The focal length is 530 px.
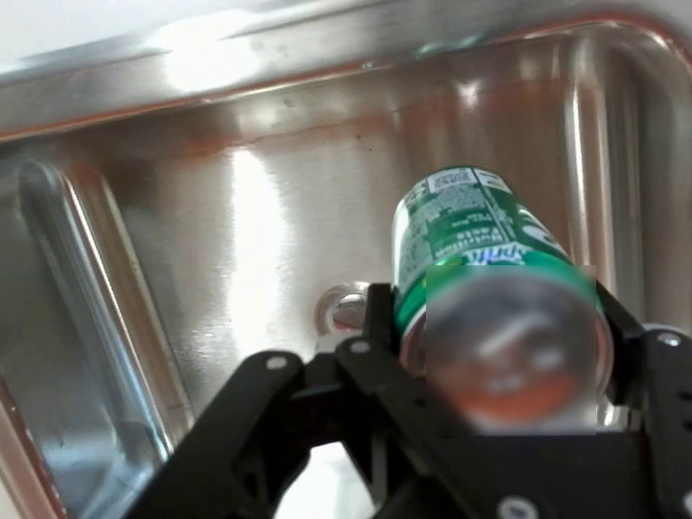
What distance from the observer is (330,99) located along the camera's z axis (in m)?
0.34

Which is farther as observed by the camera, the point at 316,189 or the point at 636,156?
the point at 316,189

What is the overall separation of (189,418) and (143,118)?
9.71 inches

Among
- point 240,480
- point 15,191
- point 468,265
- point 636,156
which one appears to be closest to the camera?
point 240,480

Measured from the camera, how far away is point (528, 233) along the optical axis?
0.14 metres

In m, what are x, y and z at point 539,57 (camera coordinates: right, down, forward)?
(0.114, -0.120, 0.305)

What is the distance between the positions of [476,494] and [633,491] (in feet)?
0.09

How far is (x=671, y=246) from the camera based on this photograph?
11.03 inches

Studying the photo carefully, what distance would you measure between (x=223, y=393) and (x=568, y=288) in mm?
83

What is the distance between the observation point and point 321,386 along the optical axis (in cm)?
11.8

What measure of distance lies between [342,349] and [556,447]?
52 millimetres

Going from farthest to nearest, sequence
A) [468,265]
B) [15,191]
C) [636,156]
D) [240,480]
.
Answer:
1. [15,191]
2. [636,156]
3. [468,265]
4. [240,480]

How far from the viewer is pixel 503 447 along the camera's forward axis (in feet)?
0.28

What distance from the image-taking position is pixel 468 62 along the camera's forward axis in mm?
312

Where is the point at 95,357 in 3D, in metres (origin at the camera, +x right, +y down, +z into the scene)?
(-0.183, 0.072, 0.403)

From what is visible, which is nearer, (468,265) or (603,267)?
(468,265)

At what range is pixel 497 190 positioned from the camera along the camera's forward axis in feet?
0.57

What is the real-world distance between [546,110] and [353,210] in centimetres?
14.2

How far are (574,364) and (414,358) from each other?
1.57 inches

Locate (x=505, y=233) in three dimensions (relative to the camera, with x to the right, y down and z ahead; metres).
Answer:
(0.044, -0.007, 0.142)

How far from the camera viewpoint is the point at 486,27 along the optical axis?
24.5 cm

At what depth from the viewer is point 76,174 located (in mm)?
376
